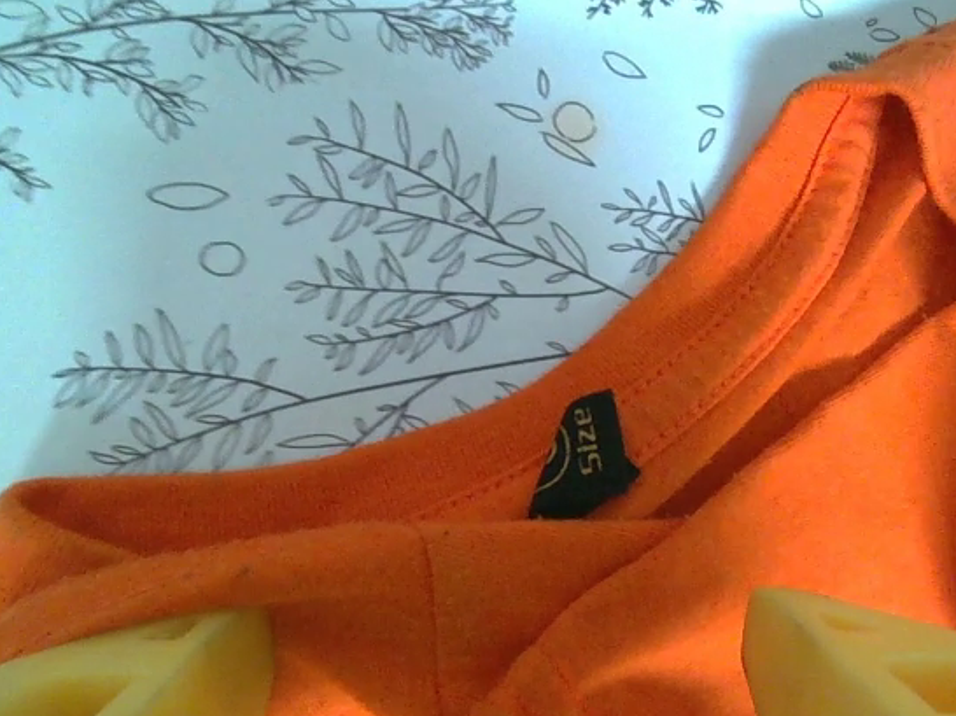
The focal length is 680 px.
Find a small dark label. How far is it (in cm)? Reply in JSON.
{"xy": [587, 471], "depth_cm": 10.5}
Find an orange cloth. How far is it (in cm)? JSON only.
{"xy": [829, 372], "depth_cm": 11.5}
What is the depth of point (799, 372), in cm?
11.5
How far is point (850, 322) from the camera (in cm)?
11.8
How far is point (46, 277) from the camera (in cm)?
10.1
